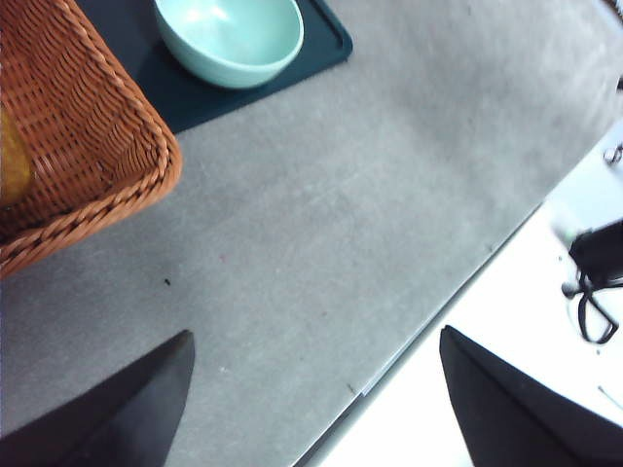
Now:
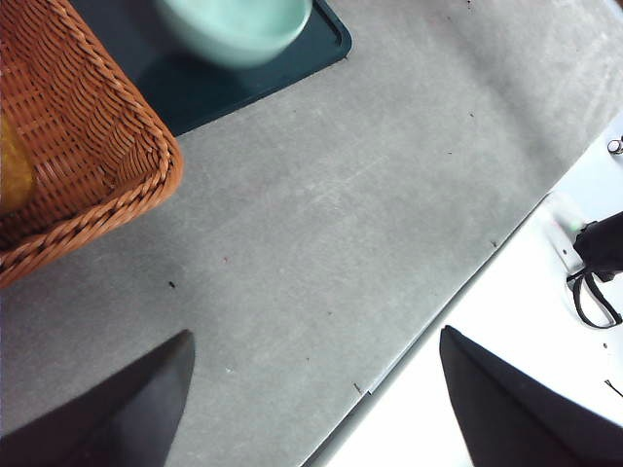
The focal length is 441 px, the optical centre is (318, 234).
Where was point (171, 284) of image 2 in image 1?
[167, 281]
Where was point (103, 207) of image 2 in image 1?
[101, 203]
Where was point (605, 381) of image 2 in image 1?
[598, 388]
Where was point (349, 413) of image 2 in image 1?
[342, 414]
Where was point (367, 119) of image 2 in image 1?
[366, 122]
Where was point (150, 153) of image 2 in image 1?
[149, 150]
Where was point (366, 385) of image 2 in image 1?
[359, 386]
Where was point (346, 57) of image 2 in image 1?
[346, 60]
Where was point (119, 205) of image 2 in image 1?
[116, 201]
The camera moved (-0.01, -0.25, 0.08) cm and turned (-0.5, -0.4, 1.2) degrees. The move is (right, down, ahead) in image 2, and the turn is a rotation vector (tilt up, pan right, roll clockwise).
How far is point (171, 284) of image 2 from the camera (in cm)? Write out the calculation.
Match in image 1: (167, 281)
Lens distortion: small
Corrected for the turn = (167, 281) rotated by (0.5, 0.4, -1.2) degrees = (172, 280)
Disparity in y = 280 - 284 = -4 px, too small to triangulate
Depth by eye ~ 31.0 cm
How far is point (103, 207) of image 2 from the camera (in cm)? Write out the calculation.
Match in image 1: (101, 203)
Lens distortion: small
Corrected for the turn = (101, 203) rotated by (0.5, 0.4, -1.2) degrees = (104, 204)
Disparity in y = 204 - 207 = -3 px, too small to triangulate
Depth by eye ~ 25.0 cm
